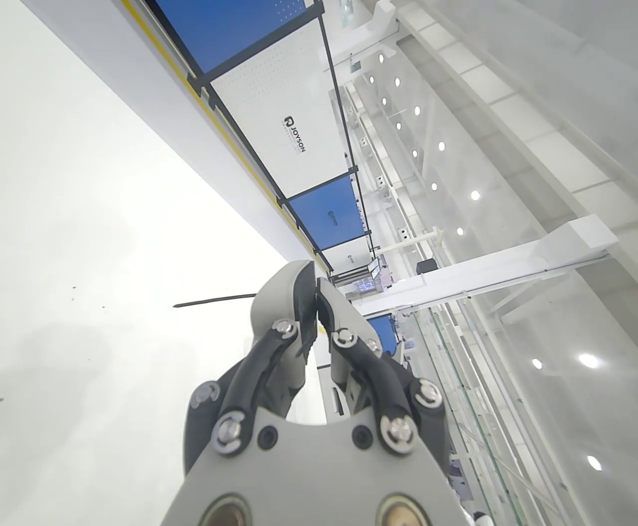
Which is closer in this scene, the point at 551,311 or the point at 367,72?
the point at 551,311

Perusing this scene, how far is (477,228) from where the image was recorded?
3.911 metres

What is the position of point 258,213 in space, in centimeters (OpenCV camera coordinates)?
(-46.3, -51.4, 187.3)

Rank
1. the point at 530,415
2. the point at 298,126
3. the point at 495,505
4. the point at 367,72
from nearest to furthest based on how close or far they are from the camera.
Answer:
the point at 298,126, the point at 530,415, the point at 495,505, the point at 367,72

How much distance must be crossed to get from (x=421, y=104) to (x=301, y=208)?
384.3 cm

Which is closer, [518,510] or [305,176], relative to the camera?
[305,176]

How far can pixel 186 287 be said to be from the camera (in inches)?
13.10

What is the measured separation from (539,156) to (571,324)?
6.887 feet

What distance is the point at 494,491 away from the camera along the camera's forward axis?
13.132 ft

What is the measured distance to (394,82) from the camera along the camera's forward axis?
483.2cm

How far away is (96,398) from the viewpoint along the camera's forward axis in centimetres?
19.5

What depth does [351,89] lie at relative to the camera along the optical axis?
534.9 cm

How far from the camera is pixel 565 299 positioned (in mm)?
2743

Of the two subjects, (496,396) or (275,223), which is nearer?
(275,223)

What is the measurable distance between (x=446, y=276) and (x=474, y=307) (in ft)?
5.807

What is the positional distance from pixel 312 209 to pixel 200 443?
2628 mm

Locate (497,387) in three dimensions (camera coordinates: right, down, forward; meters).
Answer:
(3.411, 2.066, 4.136)

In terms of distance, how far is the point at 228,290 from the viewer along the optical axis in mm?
425

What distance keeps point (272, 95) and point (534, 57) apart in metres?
3.036

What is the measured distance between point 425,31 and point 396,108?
58.71 inches

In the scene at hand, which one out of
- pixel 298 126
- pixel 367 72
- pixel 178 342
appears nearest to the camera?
pixel 178 342

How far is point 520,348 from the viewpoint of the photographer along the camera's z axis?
12.114 ft

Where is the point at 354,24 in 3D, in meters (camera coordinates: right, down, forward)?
(0.688, -4.322, 3.759)
